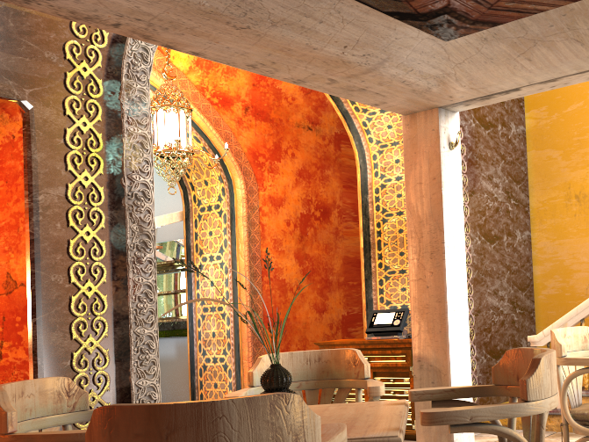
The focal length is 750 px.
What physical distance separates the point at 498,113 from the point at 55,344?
605 cm

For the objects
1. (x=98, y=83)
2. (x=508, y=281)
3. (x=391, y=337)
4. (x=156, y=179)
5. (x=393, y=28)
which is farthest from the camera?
(x=156, y=179)

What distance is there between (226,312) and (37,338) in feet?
18.2

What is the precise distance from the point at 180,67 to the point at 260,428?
8.18m

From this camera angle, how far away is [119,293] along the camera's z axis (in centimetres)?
506

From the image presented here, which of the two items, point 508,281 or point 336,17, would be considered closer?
point 336,17

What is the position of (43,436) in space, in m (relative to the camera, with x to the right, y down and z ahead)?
(-0.87, 0.78, 2.82)

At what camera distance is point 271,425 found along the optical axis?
199 cm

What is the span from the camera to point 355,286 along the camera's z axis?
11605 mm

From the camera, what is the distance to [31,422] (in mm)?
3311

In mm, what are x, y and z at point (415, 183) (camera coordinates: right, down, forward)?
(676, -214, 4186)

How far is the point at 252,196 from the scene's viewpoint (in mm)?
10301

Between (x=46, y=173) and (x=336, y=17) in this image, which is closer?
(x=336, y=17)

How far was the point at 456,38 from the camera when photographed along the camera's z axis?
3.34 m

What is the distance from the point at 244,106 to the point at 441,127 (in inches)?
257

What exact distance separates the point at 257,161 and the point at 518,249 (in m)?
3.76

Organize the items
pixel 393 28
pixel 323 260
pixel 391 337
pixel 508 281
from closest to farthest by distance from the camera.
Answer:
pixel 393 28, pixel 391 337, pixel 508 281, pixel 323 260

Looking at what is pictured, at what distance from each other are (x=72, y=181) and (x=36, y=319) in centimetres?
87

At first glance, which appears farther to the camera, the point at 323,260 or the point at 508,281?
the point at 323,260

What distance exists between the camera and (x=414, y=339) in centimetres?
412

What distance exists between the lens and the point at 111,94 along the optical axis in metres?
5.21

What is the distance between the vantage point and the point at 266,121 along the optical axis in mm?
10658

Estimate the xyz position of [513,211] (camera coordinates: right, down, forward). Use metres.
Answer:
(2.70, -0.13, 8.99)
